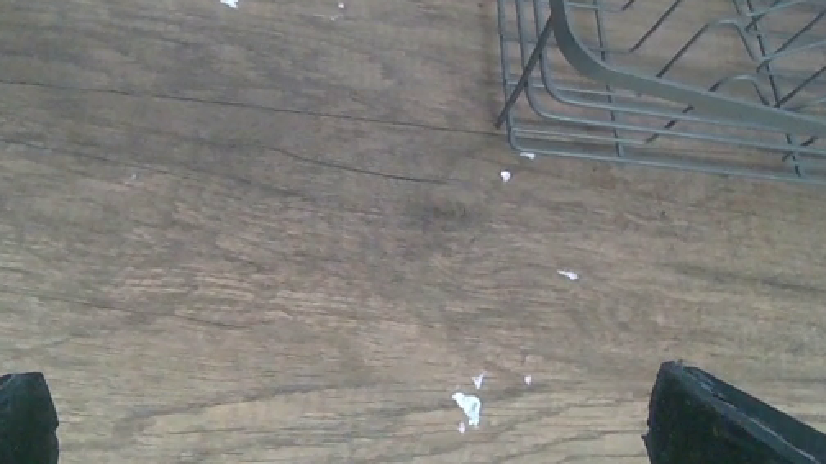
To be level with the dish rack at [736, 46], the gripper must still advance 13 inches.
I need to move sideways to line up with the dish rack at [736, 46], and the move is 10 inches right.
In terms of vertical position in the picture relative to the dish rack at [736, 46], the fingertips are further down.
